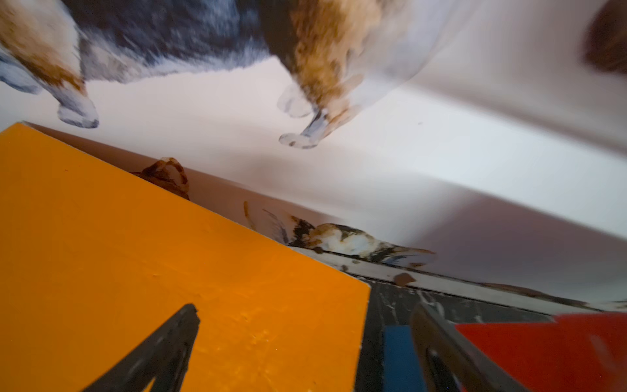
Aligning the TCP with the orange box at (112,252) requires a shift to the left.
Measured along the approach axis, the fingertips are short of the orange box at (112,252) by 6cm.
